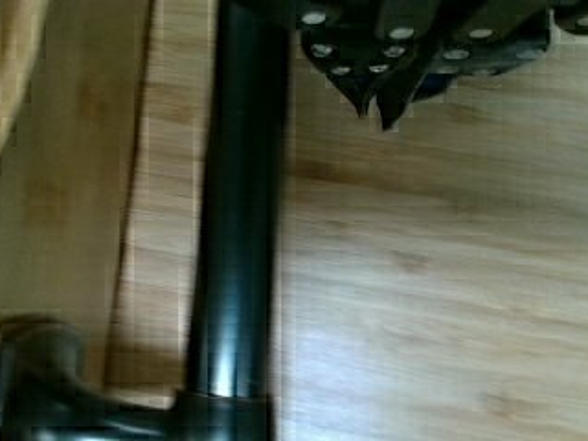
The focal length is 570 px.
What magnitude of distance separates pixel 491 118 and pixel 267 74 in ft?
0.348

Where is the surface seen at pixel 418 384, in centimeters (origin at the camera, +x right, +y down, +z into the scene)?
(4.4, 5.9, 20.5)

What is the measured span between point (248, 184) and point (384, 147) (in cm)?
8.8

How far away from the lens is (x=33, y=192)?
14.0 cm

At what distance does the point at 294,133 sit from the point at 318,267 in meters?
0.052

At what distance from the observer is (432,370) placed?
206mm

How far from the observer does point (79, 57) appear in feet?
0.537

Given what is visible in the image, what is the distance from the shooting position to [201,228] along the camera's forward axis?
144 millimetres

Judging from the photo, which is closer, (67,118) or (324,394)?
(67,118)

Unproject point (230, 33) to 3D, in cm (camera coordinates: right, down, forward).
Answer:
(-1.7, -5.0, 15.0)

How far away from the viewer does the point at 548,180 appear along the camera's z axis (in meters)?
0.214

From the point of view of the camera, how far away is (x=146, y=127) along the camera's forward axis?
21.9cm

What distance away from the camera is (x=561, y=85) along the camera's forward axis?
219mm

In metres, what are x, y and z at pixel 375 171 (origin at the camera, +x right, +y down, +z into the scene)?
(0.031, -0.018, 0.216)

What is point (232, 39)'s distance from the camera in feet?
0.490

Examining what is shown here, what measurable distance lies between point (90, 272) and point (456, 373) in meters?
0.131

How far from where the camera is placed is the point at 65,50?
0.153 metres

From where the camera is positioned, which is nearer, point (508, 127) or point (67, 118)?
point (67, 118)

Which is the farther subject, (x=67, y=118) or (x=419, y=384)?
(x=419, y=384)

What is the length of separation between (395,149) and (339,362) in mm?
82

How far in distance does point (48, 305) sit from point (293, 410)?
0.315 feet
